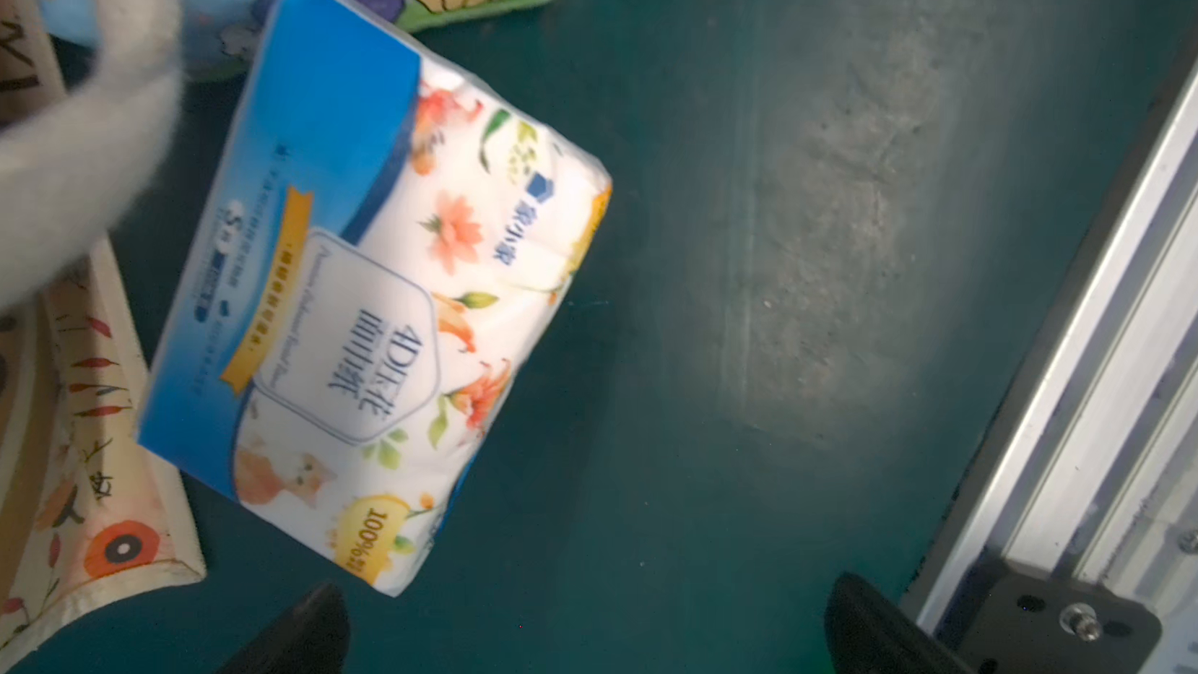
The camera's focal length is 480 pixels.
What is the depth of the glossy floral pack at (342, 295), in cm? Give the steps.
Actual size ≈ 11.4 cm
Edges: (235, 499), (461, 70)
Apparent size = √((461 − 235)² + (499 − 70)²) = 485 px
Distance from the camera = focal length × actual size / apparent size = 480 × 11.4 / 485 = 11.3 cm
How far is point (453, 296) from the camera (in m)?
0.113
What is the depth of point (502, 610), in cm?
21.9
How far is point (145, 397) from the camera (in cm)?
11.9
